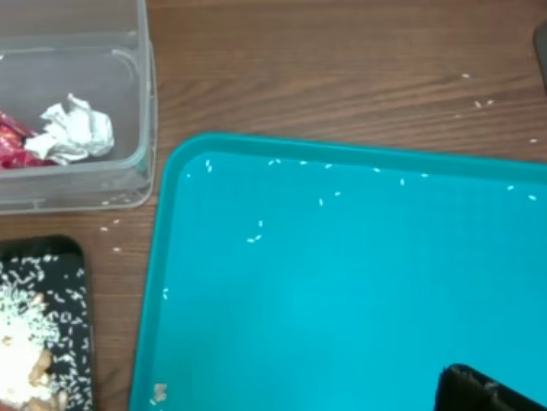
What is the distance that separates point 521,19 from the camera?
537 mm

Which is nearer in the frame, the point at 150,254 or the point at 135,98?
the point at 150,254

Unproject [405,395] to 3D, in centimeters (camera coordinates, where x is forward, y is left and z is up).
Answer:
(42.4, -11.4, -16.6)

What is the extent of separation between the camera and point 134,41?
1.565ft

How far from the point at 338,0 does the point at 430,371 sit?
1.263 feet

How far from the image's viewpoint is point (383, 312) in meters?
0.44

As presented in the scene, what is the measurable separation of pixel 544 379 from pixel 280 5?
1.448ft

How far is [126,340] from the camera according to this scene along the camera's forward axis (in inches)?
16.30

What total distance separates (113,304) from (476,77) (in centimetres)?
42.8

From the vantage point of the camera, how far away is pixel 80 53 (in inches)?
18.81

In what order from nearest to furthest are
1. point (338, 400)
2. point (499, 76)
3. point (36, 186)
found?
point (36, 186) → point (338, 400) → point (499, 76)

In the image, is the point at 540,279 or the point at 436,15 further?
the point at 436,15

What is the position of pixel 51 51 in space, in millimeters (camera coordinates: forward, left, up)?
(474, 235, 163)

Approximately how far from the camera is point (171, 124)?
1.546ft

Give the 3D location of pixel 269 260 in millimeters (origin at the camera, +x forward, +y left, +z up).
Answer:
(442, 6, -52)

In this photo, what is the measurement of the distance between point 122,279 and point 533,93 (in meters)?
0.45

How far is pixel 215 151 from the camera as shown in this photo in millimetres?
463

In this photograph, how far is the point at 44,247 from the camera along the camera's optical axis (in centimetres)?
41.4

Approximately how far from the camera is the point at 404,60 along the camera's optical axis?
513 millimetres

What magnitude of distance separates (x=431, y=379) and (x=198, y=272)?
8.95 inches

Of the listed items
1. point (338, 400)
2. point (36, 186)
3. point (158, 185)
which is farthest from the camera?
point (158, 185)

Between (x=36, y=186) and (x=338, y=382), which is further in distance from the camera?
(x=338, y=382)

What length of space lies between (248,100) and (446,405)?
0.42m
